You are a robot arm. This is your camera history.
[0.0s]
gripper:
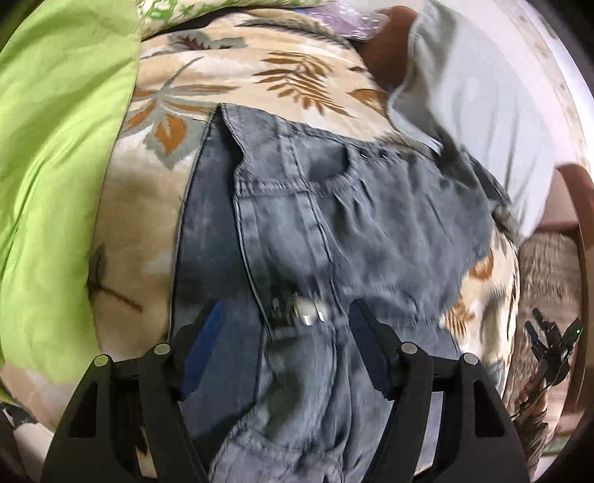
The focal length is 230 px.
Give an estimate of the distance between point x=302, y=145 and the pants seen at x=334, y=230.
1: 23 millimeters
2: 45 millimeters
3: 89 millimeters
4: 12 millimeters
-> 3
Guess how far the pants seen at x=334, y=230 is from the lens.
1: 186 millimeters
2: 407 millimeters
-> 1
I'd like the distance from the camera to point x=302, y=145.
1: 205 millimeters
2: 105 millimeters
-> 1
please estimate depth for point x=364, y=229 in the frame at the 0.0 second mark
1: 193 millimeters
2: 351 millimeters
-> 1
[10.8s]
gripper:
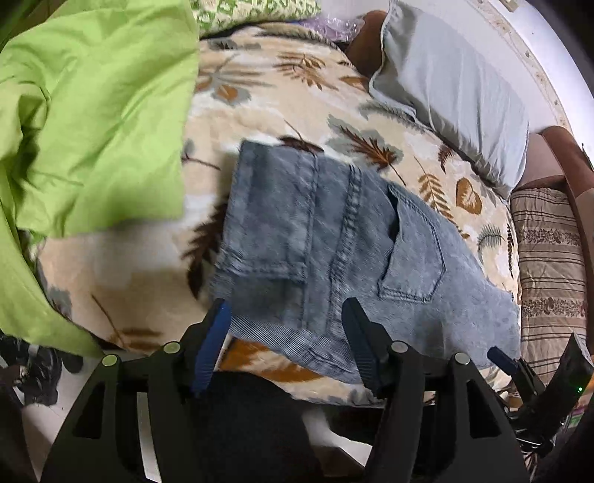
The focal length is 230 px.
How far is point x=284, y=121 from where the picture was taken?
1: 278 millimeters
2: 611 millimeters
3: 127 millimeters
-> 1
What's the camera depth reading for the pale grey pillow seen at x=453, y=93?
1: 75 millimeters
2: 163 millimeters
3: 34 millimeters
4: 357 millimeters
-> 4
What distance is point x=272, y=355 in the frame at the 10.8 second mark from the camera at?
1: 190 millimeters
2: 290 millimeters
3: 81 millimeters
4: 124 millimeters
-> 1
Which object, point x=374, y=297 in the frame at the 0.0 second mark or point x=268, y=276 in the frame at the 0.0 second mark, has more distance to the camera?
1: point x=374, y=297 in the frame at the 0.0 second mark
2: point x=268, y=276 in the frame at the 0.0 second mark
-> 1
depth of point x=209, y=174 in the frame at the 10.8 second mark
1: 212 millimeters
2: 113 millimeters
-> 1
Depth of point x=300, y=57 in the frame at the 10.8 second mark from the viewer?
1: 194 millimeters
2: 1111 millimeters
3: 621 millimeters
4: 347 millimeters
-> 4
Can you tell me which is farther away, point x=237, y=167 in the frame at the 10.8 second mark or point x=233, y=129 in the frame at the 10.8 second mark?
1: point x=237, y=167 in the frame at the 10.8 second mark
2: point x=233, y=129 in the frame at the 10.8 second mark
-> 2
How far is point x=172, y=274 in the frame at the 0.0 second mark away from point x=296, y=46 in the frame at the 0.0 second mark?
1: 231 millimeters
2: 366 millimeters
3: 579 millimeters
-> 2
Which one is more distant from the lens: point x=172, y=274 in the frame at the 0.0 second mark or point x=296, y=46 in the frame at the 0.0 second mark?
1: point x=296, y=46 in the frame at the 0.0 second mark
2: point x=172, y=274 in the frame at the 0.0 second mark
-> 1
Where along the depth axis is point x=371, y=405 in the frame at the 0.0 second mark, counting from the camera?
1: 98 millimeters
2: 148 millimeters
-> 2
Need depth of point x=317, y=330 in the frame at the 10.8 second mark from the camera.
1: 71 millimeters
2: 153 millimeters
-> 2
